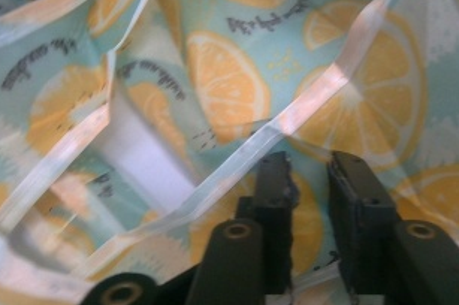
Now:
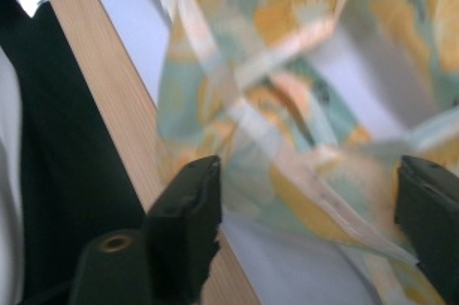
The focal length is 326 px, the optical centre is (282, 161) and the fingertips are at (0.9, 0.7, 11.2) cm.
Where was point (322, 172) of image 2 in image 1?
[114, 266]
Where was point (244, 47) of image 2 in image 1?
[17, 165]
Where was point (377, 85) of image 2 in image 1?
[174, 159]
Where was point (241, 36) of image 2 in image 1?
[12, 155]
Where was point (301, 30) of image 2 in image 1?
[76, 129]
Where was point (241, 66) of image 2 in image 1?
[15, 186]
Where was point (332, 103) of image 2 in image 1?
[116, 193]
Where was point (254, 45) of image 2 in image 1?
[29, 160]
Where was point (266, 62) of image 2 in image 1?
[45, 173]
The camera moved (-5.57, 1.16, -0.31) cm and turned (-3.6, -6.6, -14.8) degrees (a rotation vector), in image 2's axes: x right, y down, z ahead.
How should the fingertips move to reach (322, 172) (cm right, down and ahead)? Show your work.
Same point in image 1: (114, 266)
Lens distortion: small
Without the rotation = (114, 266) rotated by (3.6, 6.6, 14.8) degrees = (144, 201)
Disparity in x = 144 - 322 = -178 px
Pixels from centre = 144 - 282 = -138 px
Depth = (focal length * move right - pixels from centre * move ahead) / disparity = (326 * (-5.57) - (-138) * (-0.31)) / (-178) = (-1815.82 - 42.78) / (-178) = -1858.6 / (-178) = 10.4 cm
Right of the camera = (x - centre x) * depth / focal length = (322 - 282) * 10.4 / 326 = 1.3 cm
Down from the camera = (y - centre y) * depth / focal length = (172 - 161) * 10.4 / 326 = 0.4 cm
Offset = (right, down, depth) - fingertips = (1.3, 0.4, 10.4) - (0.9, 0.7, 11.2) = (0.4, -0.3, -0.8) cm
Is that point where the fingertips would close? yes
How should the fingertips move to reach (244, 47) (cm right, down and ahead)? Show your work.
Same point in image 1: (17, 165)
Lens distortion: small
Without the rotation = (17, 165) rotated by (3.6, 6.6, 14.8) degrees = (82, 87)
Disparity in x = 82 - 244 = -162 px
Pixels from centre = 82 - 282 = -200 px
Depth = (focal length * move right - pixels from centre * move ahead) / disparity = (326 * (-5.57) - (-200) * (-0.31)) / (-162) = (-1815.82 - 62) / (-162) = -1877.82 / (-162) = 11.6 cm
Right of the camera = (x - centre x) * depth / focal length = (244 - 282) * 11.6 / 326 = -1.4 cm
Down from the camera = (y - centre y) * depth / focal length = (47 - 161) * 11.6 / 326 = -4.1 cm
Offset = (right, down, depth) - fingertips = (-1.4, -4.1, 11.6) - (0.9, 0.7, 11.2) = (-2.3, -4.8, 0.4) cm
Is that point where the fingertips would close? no
